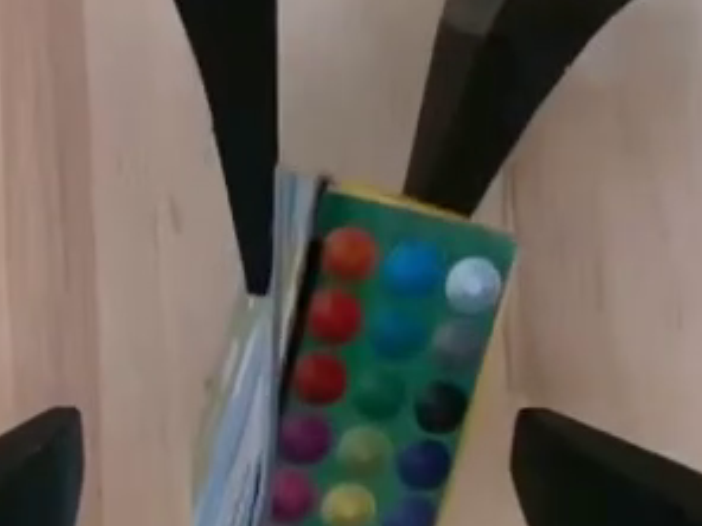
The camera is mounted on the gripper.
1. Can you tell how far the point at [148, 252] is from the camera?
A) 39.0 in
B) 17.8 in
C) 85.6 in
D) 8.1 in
D
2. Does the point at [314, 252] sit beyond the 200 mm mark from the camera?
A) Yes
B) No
B
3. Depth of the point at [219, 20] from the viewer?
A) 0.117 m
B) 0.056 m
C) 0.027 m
A
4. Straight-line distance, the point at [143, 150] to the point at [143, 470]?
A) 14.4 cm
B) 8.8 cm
B
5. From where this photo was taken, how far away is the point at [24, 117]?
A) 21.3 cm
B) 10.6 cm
A
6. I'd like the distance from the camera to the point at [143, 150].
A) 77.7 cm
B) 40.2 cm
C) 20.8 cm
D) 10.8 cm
C
